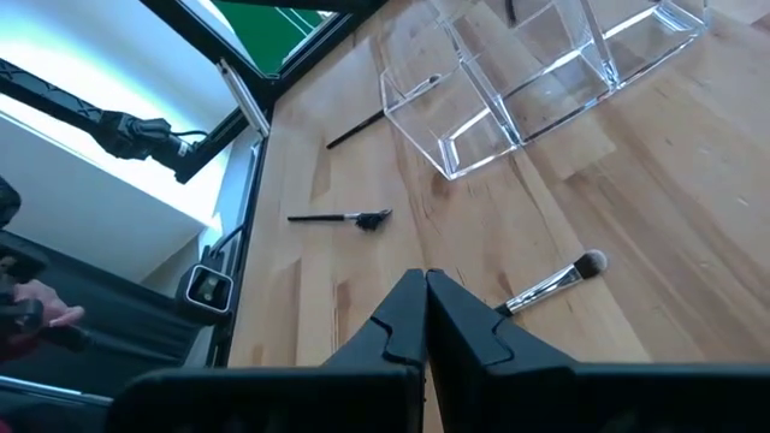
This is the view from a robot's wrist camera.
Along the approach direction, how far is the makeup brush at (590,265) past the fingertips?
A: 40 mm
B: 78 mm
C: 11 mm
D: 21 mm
B: 78 mm
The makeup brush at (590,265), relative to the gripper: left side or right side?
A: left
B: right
B: right
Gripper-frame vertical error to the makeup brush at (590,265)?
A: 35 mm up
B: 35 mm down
B: 35 mm down
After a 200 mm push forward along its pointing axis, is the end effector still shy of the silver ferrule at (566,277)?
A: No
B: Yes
A: No
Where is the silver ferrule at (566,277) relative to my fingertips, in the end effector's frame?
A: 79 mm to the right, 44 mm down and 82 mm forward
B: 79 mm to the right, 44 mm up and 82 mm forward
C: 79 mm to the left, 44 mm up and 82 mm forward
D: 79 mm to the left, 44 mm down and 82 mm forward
A: 79 mm to the right, 44 mm down and 82 mm forward
